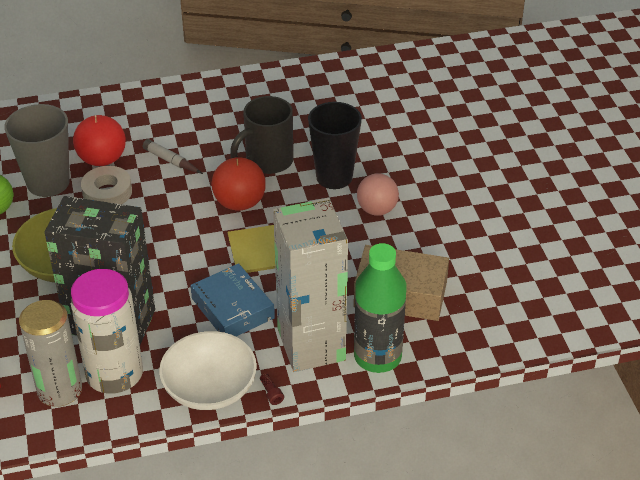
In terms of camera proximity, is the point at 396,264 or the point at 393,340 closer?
the point at 393,340

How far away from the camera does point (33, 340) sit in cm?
138.2

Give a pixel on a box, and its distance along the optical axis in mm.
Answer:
[100, 246], 1422 mm

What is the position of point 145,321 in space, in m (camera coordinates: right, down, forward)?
(-0.215, 0.100, 1.541)

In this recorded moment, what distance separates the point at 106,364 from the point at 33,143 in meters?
0.368

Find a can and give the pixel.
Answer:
(51, 352)

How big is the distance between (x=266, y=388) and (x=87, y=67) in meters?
1.974

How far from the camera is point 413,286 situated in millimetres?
1543

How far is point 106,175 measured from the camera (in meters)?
1.737

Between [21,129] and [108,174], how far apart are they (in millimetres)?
132

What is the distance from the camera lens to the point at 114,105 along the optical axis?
73.91 inches

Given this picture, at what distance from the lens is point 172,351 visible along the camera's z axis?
1490 millimetres

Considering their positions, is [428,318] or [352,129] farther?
[352,129]

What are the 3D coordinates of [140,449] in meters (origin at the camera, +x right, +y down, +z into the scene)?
(-0.207, 0.241, 1.440)

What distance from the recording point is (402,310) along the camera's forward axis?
56.95 inches

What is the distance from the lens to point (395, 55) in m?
1.967

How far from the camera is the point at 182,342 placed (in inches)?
58.97

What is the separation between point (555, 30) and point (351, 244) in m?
0.598

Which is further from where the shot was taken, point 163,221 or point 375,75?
point 375,75
